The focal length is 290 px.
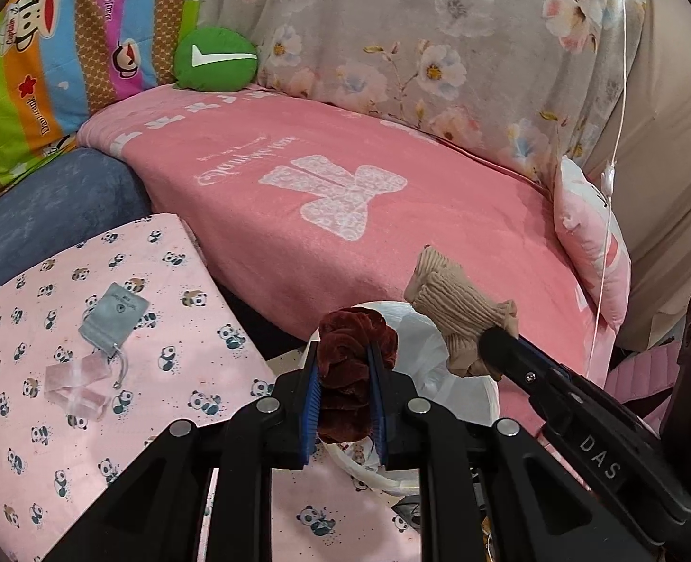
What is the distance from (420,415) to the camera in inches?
2.82

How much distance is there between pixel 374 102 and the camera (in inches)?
33.33

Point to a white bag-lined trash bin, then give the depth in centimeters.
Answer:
(431, 368), 41.3 centimeters

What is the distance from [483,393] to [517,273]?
24.2cm

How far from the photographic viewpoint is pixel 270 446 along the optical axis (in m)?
0.067

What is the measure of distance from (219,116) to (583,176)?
1.025 meters

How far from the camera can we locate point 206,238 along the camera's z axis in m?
0.506

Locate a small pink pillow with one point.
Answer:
[591, 250]

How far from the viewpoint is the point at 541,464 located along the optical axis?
4.8cm

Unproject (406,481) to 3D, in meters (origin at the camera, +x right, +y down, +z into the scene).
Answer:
(0.060, 0.197, 0.234)

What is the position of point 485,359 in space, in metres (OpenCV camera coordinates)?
(0.070, 0.039, 0.130)

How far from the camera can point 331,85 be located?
2.825 ft

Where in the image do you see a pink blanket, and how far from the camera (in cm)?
[340, 193], 50.1 cm

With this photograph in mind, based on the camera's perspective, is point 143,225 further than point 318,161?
No

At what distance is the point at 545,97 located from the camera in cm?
56.8

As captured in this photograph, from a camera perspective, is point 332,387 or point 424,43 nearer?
point 332,387

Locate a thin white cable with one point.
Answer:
[608,194]

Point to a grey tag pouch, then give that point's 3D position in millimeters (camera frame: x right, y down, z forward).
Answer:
(115,316), at (-295, 47, 287)

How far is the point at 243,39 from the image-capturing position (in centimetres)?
81.9

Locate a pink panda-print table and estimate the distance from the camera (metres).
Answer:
[190,360], 0.289 metres

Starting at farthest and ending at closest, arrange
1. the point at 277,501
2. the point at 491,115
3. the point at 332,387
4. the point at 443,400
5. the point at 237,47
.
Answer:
the point at 237,47 > the point at 491,115 > the point at 443,400 > the point at 277,501 > the point at 332,387

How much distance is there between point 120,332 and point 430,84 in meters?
0.953

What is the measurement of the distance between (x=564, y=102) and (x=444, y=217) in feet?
1.921
